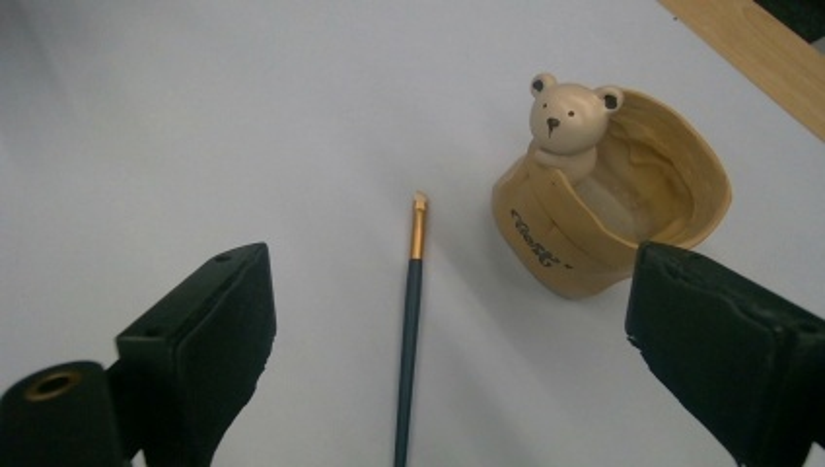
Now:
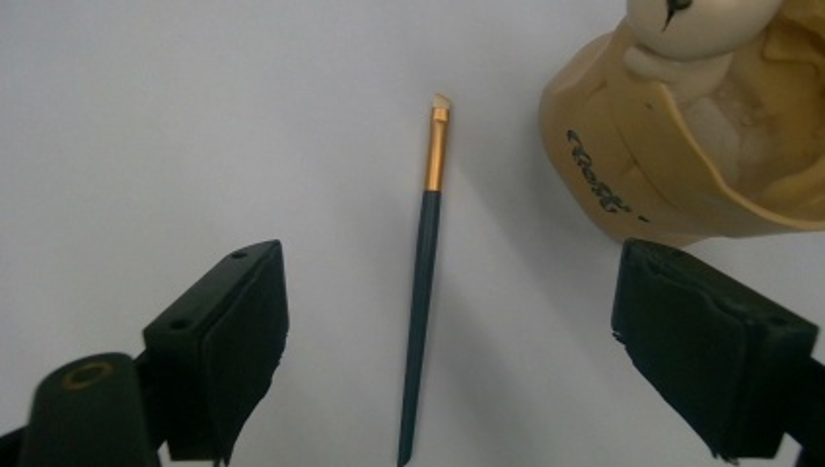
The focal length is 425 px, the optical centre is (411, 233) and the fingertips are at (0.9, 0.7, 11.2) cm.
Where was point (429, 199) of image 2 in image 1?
[413, 265]
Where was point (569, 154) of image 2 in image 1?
[513, 227]
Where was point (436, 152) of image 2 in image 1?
[418, 232]
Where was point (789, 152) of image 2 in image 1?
[660, 221]
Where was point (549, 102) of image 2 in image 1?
[497, 193]
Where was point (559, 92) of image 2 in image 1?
[502, 185]
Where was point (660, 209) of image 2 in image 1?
[577, 256]
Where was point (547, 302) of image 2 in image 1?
[512, 346]
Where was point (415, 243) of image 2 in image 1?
[403, 298]
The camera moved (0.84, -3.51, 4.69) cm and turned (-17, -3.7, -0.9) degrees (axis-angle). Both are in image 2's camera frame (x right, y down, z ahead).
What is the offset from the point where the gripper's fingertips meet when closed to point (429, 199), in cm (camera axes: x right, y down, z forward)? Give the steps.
In image 1: (413, 265)
Lens distortion: small
With the camera's turn undone = (413, 265) rotated by (17, 3.7, 0.9) degrees = (442, 137)
Shift in y = 137 − 199 = -62 px
Pixels from centre = 137 − 233 = -96 px
Depth = (focal length × move down − pixels from centre × move ahead) ÷ shift = (425 × (-3.51) − (-96) × 4.69) ÷ (-62) = (-1491.75 − (-450.24)) ÷ (-62) = -1041.51 ÷ (-62) = 16.8 cm
Right of the camera = (x − centre x) × depth ÷ focal length = (429 − 411) × 16.8 ÷ 425 = 0.7 cm
Down from the camera = (y − centre y) × depth ÷ focal length = (199 − 233) × 16.8 ÷ 425 = -1.3 cm
From the fingertips = (right, down, depth) − fingertips = (0.7, -1.3, 16.8) − (0.9, 0.7, 11.2) = (-0.2, -2.0, 5.6) cm
Between the fingers? no
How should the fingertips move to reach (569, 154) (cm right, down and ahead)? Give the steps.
In image 1: (513, 227)
Lens distortion: small
With the camera's turn undone = (513, 227) rotated by (17, 3.7, 0.9) degrees = (550, 97)
Shift in y = 97 − 154 = -57 px
Pixels from centre = 97 − 233 = -136 px
Depth = (focal length × move down − pixels from centre × move ahead) ÷ shift = (425 × (-3.51) − (-136) × 4.69) ÷ (-57) = (-1491.75 − (-637.84)) ÷ (-57) = -853.91 ÷ (-57) = 15.0 cm
Right of the camera = (x − centre x) × depth ÷ focal length = (569 − 411) × 15.0 ÷ 425 = 5.6 cm
Down from the camera = (y − centre y) × depth ÷ focal length = (154 − 233) × 15.0 ÷ 425 = -2.8 cm
From the fingertips = (right, down, depth) − fingertips = (5.6, -2.8, 15.0) − (0.9, 0.7, 11.2) = (4.7, -3.5, 3.8) cm
Between the fingers? no
